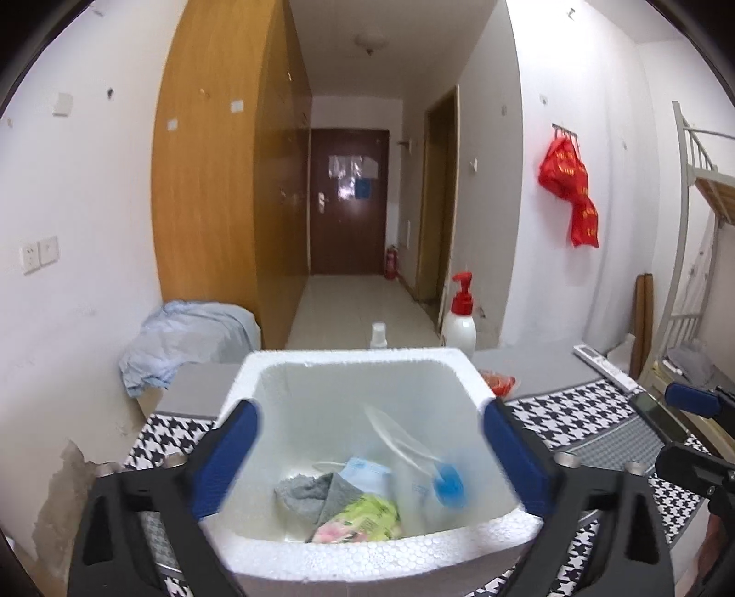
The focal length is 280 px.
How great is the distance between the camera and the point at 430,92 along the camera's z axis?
2.046 m

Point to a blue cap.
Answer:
[450, 487]

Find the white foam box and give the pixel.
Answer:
(368, 558)

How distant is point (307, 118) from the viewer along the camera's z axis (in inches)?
103.17

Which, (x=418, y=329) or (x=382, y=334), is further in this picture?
(x=418, y=329)

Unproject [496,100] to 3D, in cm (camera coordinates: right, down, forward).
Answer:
(72.4, -125.7, 113.8)

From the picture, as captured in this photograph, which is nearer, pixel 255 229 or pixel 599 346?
pixel 255 229

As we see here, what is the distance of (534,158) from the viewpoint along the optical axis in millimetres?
1074

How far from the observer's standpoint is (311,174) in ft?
10.746

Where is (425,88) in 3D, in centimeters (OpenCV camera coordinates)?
(56.4, -236.5, 214.8)

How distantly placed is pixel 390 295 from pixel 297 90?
7.665 ft

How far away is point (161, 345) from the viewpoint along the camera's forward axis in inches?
37.36

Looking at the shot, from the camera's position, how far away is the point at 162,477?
2.14 inches

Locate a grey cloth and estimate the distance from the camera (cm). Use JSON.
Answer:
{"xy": [317, 492], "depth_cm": 21.6}

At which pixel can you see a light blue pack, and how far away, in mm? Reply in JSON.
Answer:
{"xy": [368, 473], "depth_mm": 244}

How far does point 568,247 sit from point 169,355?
6.676 feet

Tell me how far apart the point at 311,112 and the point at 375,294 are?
99.40 inches

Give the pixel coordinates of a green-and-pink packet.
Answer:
(363,524)

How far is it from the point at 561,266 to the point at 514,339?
51.7 cm

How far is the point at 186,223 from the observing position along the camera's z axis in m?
1.121

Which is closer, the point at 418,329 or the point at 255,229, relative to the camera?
the point at 255,229

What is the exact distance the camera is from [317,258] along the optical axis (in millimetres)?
3730
